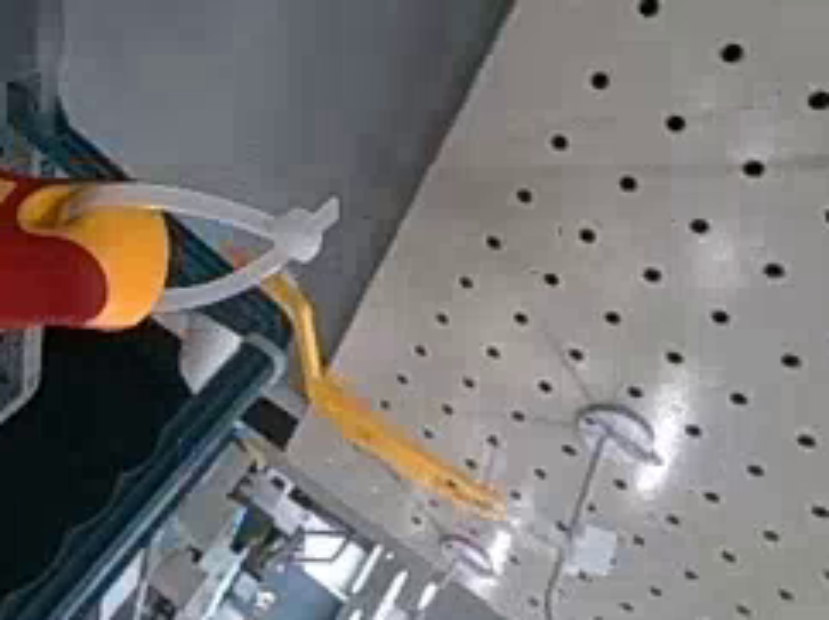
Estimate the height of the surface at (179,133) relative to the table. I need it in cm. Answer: 0 centimetres
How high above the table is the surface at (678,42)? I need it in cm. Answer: 4 centimetres
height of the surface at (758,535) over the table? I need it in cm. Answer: 4 centimetres
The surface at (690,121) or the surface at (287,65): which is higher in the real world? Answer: The surface at (690,121)
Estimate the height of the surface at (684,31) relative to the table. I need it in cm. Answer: 4 centimetres
